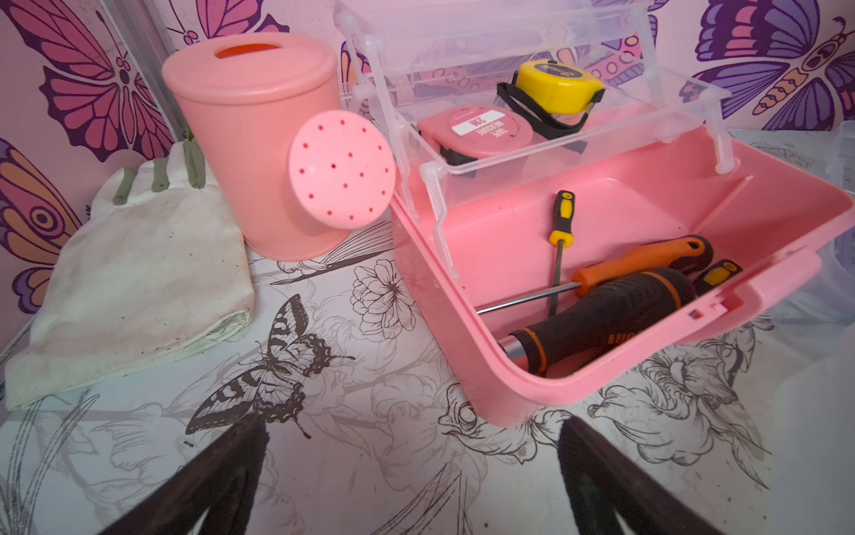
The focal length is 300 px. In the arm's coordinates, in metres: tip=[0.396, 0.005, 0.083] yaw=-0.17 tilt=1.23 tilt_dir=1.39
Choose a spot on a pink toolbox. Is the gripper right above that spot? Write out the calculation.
Pink toolbox: pixel (660, 179)
Spot straight below the gripper: (410, 479)
Error right in the image ≈ 0.215 m
Error up in the image ≈ 0.196 m
Image right, in the arm's axes = (cos(yaw), sin(yaw)) = (cos(-0.17), sin(-0.17)) = (0.986, -0.169)
Image up, in the arm's axes = (-sin(yaw), cos(yaw)) = (0.169, 0.986)
Move = error right × image right + error up × image up = 0.215 × (0.986, -0.169) + 0.196 × (0.169, 0.986) = (0.245, 0.157) m
New position = tip + move = (0.396, 0.005) + (0.245, 0.157) = (0.641, 0.162) m
Length of the move = √(0.245² + 0.157²) = 0.291 m
Lined up (within 0.02 m)? 0.291 ≥ 0.02, so no
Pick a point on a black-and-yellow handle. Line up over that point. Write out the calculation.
Black-and-yellow handle: pixel (565, 199)
Spot straight below the gripper: (410, 479)
Error right in the image ≈ 0.132 m
Error up in the image ≈ 0.183 m
Image right, in the arm's axes = (cos(yaw), sin(yaw)) = (cos(-0.17), sin(-0.17)) = (0.986, -0.169)
Image up, in the arm's axes = (-sin(yaw), cos(yaw)) = (0.169, 0.986)
Move = error right × image right + error up × image up = 0.132 × (0.986, -0.169) + 0.183 × (0.169, 0.986) = (0.161, 0.158) m
New position = tip + move = (0.396, 0.005) + (0.161, 0.158) = (0.557, 0.163) m
Length of the move = √(0.161² + 0.158²) = 0.226 m
Already lined up (within 0.02 m)? 0.226 ≥ 0.02, so no
